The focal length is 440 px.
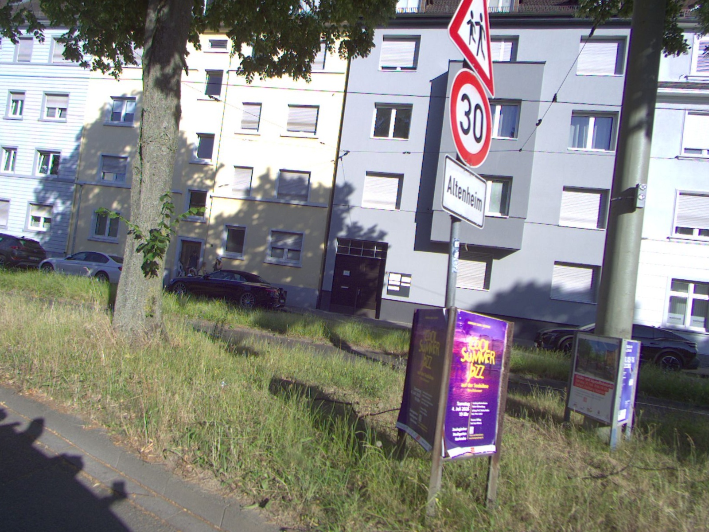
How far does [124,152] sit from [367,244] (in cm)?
1383

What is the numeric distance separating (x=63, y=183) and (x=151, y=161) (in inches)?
886

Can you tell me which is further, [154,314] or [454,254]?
[454,254]

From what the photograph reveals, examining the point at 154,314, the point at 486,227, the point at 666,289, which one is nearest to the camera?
the point at 486,227

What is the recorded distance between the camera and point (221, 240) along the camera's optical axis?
21.7 meters

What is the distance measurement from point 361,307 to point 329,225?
4.04 metres

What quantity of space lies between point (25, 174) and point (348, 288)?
64.0 ft

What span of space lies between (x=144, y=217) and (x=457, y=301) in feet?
51.7

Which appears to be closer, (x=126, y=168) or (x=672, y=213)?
(x=672, y=213)

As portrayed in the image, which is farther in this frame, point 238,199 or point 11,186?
point 11,186

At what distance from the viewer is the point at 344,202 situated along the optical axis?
20.6 meters

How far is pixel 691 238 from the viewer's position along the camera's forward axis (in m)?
18.3

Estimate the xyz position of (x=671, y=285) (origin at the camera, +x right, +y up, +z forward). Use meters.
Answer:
(12.78, -0.75, 18.32)

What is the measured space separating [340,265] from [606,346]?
16205 mm

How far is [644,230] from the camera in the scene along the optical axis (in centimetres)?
505

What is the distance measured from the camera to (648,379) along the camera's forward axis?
9.59 metres

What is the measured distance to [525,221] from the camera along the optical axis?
19.1m

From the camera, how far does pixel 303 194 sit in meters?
21.2

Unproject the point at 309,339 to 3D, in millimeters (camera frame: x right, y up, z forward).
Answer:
(-1100, -1706, 10472)

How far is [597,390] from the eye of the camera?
4.92m

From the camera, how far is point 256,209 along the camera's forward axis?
21.5 meters

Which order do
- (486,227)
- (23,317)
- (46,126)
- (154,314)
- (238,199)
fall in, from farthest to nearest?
1. (46,126)
2. (238,199)
3. (23,317)
4. (154,314)
5. (486,227)

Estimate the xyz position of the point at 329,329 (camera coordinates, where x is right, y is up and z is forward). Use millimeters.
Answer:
(-642, -1553, 10999)
